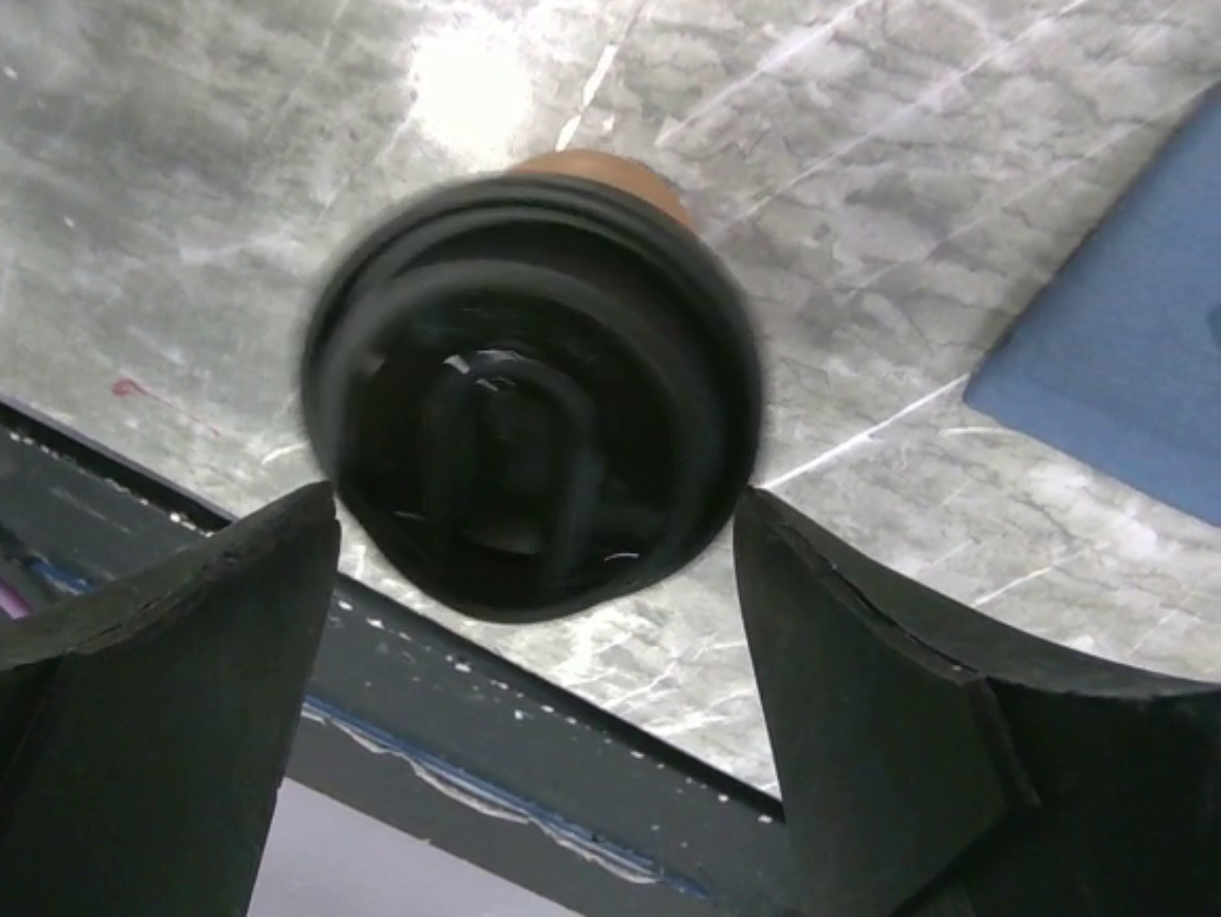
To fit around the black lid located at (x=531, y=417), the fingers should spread 0.08 m.
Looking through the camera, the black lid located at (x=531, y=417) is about 0.14 m away.
